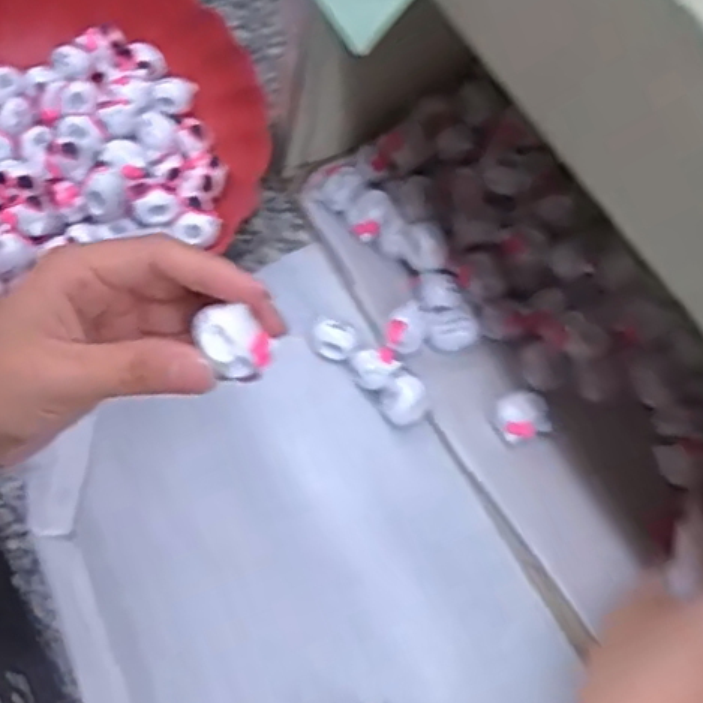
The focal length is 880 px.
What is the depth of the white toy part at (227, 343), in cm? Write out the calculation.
Edges: (193, 341), (271, 341)
Physical size ≈ 2.6 cm
Apparent size = 271 - 193 = 78 px
Depth = focal length * physical size / apparent size = 880 * 2.6 / 78 = 29.3 cm
